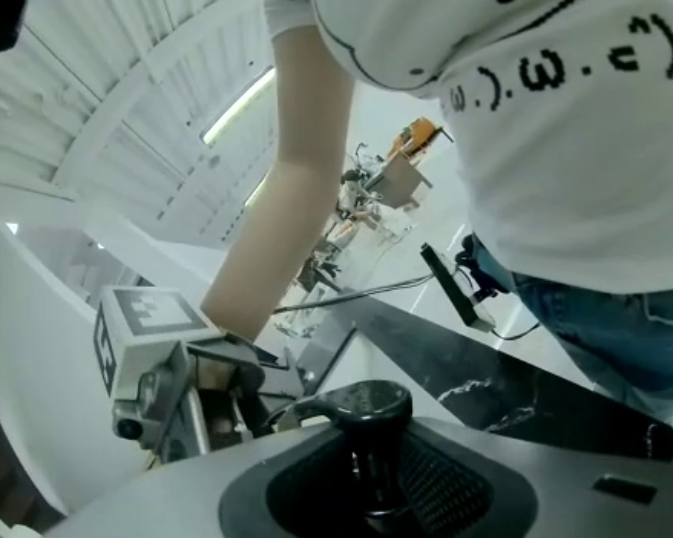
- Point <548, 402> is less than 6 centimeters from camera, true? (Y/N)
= N.
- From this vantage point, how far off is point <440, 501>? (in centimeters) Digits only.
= 4.8
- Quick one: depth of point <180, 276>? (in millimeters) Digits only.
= 1570
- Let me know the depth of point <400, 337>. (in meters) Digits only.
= 0.407
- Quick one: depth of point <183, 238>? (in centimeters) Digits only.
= 381.4
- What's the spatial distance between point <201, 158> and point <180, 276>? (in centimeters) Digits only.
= 225.7
